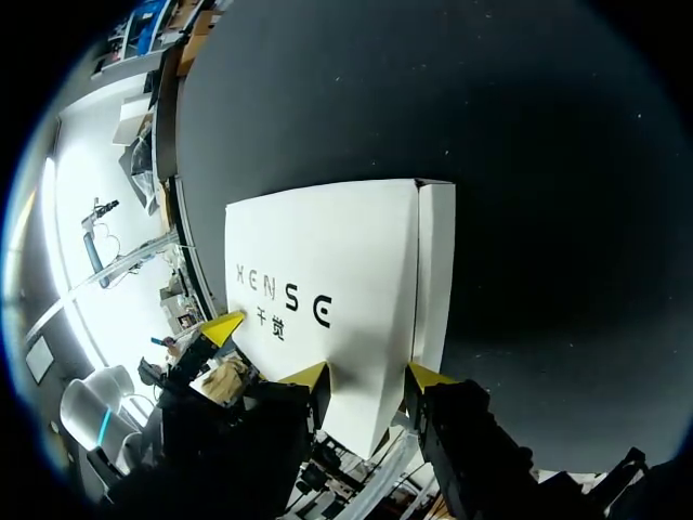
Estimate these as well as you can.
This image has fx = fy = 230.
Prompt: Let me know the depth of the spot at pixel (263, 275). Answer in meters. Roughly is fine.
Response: About 0.16 m.

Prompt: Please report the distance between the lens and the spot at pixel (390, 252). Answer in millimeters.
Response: About 87 mm.

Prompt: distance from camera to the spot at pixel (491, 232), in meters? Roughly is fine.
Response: About 0.10 m.

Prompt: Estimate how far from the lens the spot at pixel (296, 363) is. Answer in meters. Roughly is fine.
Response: About 0.14 m.

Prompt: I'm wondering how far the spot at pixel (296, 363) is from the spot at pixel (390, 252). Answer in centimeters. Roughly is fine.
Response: About 10 cm.

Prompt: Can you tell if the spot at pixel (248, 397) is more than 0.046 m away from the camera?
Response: Yes.

